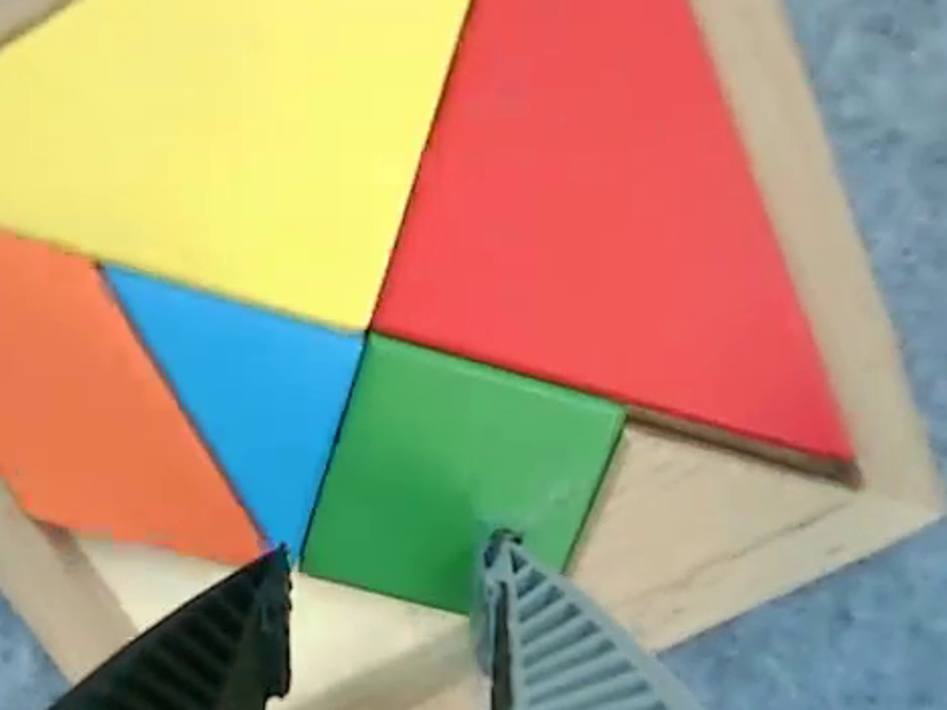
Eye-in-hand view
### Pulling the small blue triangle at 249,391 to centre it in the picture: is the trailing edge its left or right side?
left

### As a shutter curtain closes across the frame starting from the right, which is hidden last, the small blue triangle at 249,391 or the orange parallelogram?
the orange parallelogram

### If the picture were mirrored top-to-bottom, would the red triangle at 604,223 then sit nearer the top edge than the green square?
no

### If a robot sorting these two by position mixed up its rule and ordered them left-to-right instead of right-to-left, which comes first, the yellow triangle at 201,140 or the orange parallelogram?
the orange parallelogram

